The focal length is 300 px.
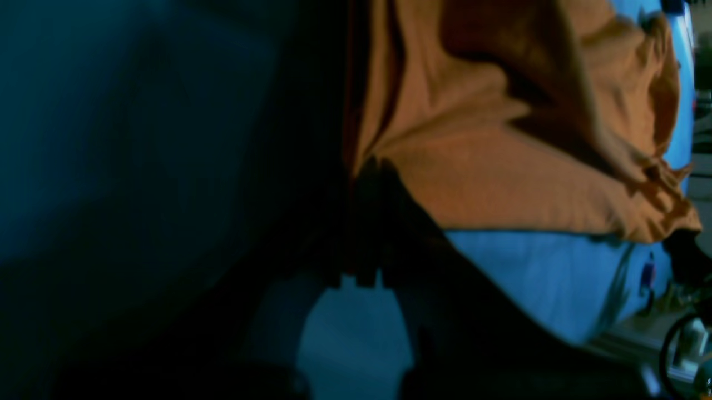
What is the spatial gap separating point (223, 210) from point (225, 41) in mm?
50

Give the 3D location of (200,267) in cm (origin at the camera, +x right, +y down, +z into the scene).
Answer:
(-5.0, 2.0, 9.4)

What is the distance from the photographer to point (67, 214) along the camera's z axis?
0.074 meters

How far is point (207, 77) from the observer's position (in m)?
0.087

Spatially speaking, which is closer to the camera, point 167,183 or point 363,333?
point 167,183

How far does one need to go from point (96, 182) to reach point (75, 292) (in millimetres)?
29

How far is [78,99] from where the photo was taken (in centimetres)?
7.1

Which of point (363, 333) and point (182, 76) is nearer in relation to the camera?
point (182, 76)

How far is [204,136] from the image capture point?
0.089 m

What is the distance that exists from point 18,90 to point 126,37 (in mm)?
26

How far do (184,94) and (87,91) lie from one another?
21 millimetres

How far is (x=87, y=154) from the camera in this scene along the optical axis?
0.243ft

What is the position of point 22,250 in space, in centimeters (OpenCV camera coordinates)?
(-8.0, 1.1, 7.0)

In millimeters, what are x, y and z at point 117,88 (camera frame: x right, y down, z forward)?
(-62, -29, 76)

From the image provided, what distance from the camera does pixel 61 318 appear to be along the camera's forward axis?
0.076 metres

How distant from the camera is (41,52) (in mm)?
66

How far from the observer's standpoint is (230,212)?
96 mm

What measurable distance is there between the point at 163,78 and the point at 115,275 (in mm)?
55

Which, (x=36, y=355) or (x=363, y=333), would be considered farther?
(x=363, y=333)

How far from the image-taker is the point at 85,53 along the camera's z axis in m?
0.071

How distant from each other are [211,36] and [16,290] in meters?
0.080
